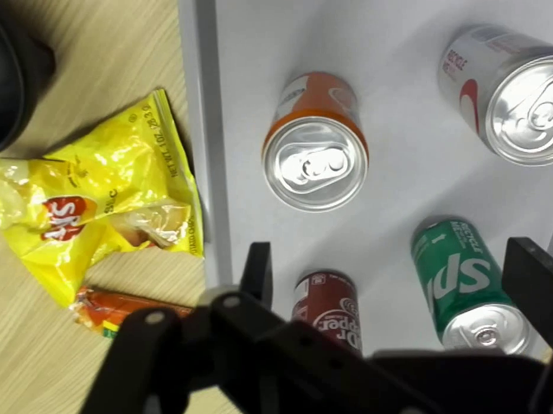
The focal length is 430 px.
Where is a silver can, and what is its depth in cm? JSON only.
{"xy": [475, 77], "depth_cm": 23.2}
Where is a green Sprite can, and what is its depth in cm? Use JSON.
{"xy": [451, 260], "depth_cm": 30.1}
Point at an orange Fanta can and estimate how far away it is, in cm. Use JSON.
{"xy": [320, 94], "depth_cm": 24.3}
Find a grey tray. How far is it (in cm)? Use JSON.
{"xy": [398, 177], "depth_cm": 33.7}
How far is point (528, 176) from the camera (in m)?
0.331
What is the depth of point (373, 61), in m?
0.297
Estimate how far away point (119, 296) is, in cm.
40.0
